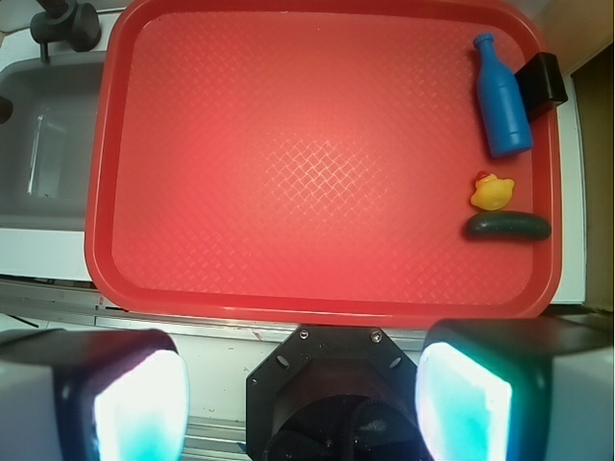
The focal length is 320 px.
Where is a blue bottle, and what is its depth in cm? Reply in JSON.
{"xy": [502, 97], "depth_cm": 25.4}
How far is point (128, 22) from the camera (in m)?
0.290
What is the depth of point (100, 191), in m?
0.277
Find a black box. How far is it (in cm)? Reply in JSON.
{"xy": [541, 83], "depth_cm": 23.7}
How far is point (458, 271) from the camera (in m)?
0.274
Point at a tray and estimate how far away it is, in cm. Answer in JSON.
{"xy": [107, 145], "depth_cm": 28.0}
